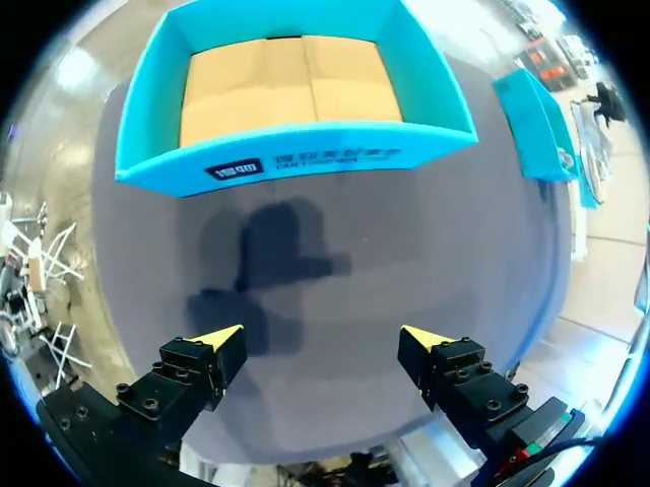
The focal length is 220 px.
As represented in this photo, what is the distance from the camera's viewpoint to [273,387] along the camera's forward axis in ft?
1.00

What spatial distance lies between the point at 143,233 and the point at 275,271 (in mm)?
224

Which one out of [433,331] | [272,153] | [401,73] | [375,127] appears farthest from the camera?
[433,331]

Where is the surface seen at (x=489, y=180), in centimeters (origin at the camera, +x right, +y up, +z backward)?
(35.5, 14.7, -34.2)

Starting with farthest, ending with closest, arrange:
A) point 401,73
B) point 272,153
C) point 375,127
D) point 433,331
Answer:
point 433,331, point 401,73, point 272,153, point 375,127

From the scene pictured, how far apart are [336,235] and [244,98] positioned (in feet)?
0.84

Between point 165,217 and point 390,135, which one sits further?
point 165,217

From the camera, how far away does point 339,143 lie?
0.18 metres

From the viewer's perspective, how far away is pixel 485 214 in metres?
0.35

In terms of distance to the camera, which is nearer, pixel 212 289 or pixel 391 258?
pixel 212 289

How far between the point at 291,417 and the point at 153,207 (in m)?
0.44

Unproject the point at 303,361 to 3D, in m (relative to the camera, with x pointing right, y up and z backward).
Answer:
(-0.032, -0.181, -0.309)

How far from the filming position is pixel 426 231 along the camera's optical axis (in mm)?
322

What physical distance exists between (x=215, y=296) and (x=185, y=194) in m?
0.15

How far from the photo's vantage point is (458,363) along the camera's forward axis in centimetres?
6.1

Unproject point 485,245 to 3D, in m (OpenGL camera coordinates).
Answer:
(0.337, 0.007, -0.352)

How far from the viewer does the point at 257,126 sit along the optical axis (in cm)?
26.1

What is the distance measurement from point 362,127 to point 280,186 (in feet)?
0.52

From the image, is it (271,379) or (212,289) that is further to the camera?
(271,379)

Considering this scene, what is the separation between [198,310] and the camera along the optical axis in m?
0.27

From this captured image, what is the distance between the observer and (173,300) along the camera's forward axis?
266 mm

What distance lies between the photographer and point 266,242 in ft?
0.93

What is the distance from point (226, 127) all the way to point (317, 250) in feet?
0.74
